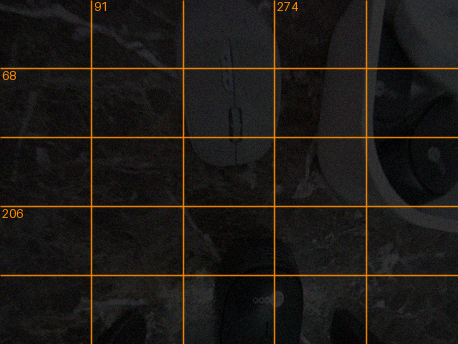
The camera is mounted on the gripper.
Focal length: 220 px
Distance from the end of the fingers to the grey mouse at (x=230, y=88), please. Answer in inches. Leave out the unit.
4.4
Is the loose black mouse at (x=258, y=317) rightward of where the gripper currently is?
yes
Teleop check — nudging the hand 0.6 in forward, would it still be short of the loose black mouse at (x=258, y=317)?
yes
